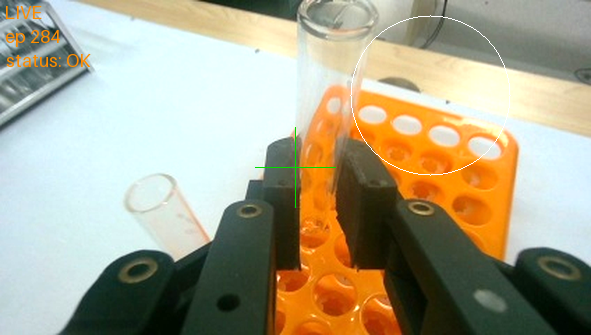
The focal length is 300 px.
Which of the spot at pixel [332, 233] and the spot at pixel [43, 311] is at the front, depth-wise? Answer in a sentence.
Of the spot at pixel [332, 233] and the spot at pixel [43, 311], the one in front from the camera's view is the spot at pixel [332, 233].
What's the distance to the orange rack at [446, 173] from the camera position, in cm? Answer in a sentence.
In camera coordinates, the orange rack at [446, 173] has a depth of 16.5 cm.
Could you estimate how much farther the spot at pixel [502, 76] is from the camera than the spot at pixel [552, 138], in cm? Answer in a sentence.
Relative to the spot at pixel [552, 138], the spot at pixel [502, 76] is further back by 7.7 cm.
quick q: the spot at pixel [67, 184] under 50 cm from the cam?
Yes
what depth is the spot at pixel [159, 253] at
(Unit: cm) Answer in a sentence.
The spot at pixel [159, 253] appears at a camera distance of 6.3 cm.
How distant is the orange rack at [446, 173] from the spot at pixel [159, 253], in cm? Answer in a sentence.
The distance from the spot at pixel [159, 253] to the orange rack at [446, 173] is 15.1 cm.
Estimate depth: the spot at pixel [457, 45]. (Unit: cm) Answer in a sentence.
The spot at pixel [457, 45] sits 145.7 cm from the camera.
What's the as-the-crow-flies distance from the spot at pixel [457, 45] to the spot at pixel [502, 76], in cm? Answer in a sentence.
The direct distance between the spot at pixel [457, 45] and the spot at pixel [502, 76] works out to 137.2 cm.
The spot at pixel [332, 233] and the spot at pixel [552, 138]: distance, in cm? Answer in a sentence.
The Euclidean distance from the spot at pixel [332, 233] to the spot at pixel [552, 138] measures 21.1 cm.
